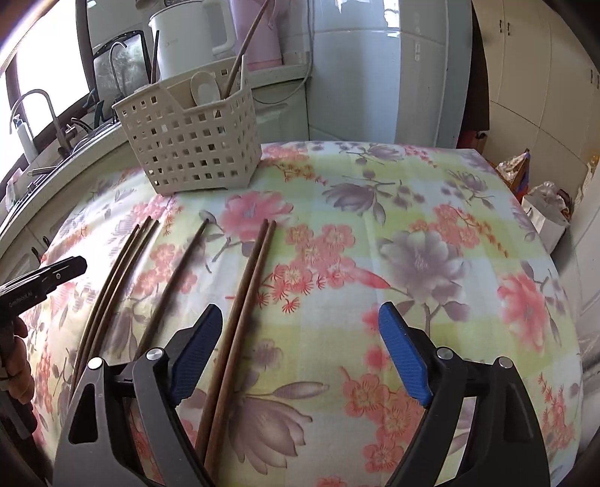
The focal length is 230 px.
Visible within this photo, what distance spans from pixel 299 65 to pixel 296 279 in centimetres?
59.5

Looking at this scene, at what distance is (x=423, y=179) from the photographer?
247 millimetres

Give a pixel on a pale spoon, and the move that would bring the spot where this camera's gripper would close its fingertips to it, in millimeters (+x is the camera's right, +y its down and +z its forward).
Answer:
(204, 89), offset (-119, -229, 86)

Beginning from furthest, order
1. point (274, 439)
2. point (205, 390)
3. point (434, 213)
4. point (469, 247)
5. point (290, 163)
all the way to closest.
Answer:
point (290, 163), point (434, 213), point (469, 247), point (205, 390), point (274, 439)

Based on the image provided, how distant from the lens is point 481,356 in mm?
115

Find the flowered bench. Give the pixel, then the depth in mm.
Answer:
(431, 232), 193 mm

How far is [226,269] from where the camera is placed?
7.33 inches

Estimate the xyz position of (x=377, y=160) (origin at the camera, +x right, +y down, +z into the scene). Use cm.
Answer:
(10.0, -11.5, 27.9)

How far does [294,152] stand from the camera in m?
0.306

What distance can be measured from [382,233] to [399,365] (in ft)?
0.437

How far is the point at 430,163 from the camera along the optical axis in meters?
0.273

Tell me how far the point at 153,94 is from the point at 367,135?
0.464 meters

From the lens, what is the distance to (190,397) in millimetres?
119

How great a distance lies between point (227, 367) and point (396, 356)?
0.345ft

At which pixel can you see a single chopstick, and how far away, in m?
[176,277], 0.183 m

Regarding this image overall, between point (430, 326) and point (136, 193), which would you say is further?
point (136, 193)

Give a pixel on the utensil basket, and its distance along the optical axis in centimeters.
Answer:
[195, 142], 20.8 centimeters

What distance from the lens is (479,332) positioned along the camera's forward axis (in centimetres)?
12.7

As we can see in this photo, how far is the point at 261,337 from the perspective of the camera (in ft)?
0.483

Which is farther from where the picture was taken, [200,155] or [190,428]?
[200,155]

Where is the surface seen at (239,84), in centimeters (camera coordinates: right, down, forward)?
(-7.2, -19.2, 21.5)
